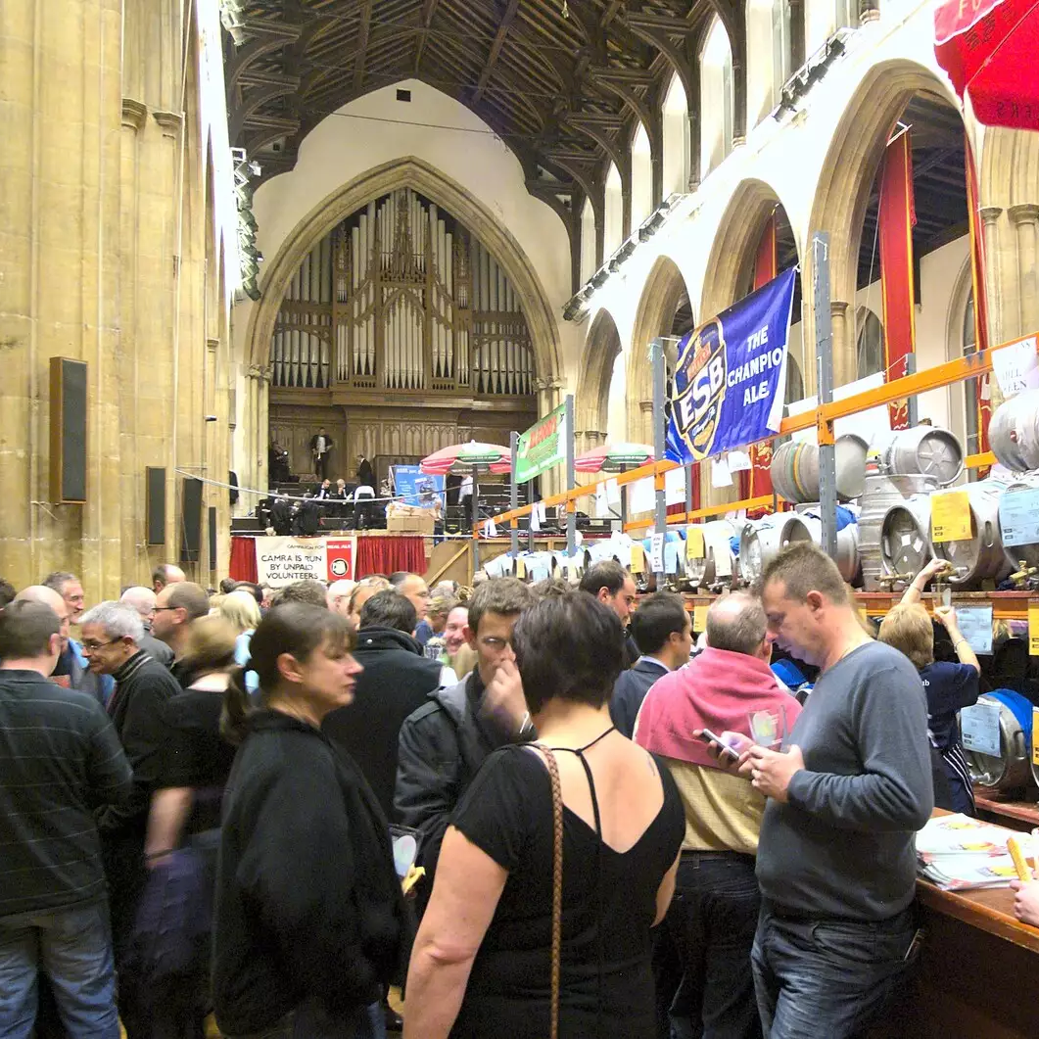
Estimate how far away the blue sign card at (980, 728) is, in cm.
356.6
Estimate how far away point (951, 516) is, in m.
3.69
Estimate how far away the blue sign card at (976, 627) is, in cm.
358.8
